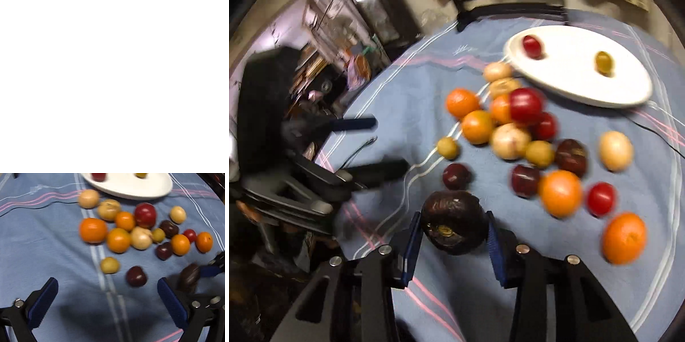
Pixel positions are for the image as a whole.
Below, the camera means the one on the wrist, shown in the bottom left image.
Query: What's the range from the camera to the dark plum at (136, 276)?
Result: Around 16.4 cm
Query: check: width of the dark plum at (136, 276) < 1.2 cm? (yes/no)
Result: No
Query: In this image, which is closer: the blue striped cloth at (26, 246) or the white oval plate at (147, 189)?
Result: The blue striped cloth
